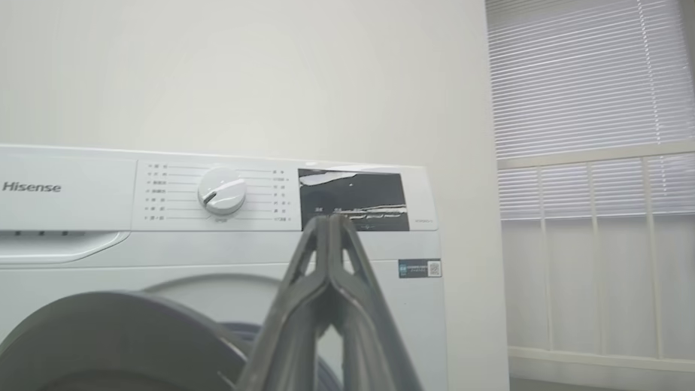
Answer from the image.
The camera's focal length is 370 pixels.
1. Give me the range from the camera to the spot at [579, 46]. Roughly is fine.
167 centimeters.
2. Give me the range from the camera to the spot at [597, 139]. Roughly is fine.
163 centimeters.
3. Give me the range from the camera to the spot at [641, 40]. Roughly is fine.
157 centimeters.
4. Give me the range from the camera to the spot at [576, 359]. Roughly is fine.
169 centimeters.
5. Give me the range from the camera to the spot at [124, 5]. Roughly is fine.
85 centimeters.
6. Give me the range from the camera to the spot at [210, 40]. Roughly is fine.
96 centimeters.
